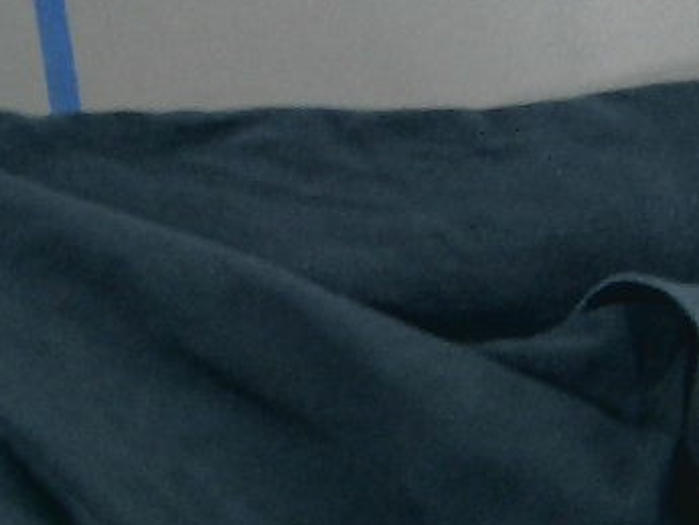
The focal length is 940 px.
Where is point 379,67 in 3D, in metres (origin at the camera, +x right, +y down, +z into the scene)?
(0.009, -0.058, 0.275)

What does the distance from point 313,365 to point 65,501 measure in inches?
3.16

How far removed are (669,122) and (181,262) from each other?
14.5 centimetres

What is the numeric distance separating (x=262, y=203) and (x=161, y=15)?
0.067 meters

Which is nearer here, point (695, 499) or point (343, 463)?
point (695, 499)

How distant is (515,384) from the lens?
26.4 centimetres

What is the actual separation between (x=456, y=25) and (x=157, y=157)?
3.85 inches

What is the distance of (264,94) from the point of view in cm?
27.8

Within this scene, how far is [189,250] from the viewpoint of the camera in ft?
0.904

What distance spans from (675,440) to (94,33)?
0.204m

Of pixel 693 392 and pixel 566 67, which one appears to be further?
pixel 566 67

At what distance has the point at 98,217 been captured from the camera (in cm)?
27.6

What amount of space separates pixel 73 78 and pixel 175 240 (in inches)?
2.41

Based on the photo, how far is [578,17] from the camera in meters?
0.270

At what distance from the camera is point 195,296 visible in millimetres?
275

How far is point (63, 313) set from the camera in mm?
278

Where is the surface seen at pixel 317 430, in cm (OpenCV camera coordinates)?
(-0.9, 4.8, 26.9)

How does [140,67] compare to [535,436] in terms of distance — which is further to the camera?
[140,67]

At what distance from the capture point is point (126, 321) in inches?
10.93

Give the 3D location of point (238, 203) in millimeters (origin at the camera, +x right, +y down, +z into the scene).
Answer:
(-33, -17, 276)

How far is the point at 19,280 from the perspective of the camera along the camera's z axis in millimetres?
280
